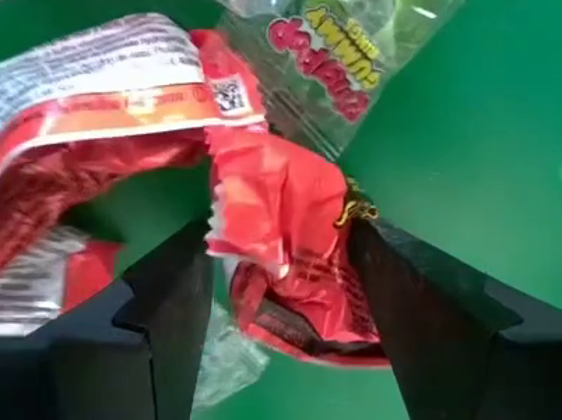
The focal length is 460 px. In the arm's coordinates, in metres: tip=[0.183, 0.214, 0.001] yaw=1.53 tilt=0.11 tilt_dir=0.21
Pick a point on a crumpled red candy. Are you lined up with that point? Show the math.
Crumpled red candy: pixel (280, 232)
Where the gripper would land: (300, 243)
Error right in the picture ≈ -0.007 m
Error up in the picture ≈ 0.015 m
Picture right, in the arm's axes = (cos(yaw), sin(yaw)) = (cos(1.53), sin(1.53)) = (0.041, 0.999)
Picture up, in the arm's axes = (-sin(yaw), cos(yaw)) = (-0.999, 0.041)
Move = error right × picture right + error up × picture up = -0.007 × (0.041, 0.999) + 0.015 × (-0.999, 0.041) = (-0.015, -0.006) m
Goal = tip + move = (0.183, 0.214) + (-0.015, -0.006) = (0.168, 0.208) m
Length of the move = √((-0.015)² + (-0.006)²) = 0.016 m
Lined up (within 0.02 m)? 0.016 < 0.02, so yes
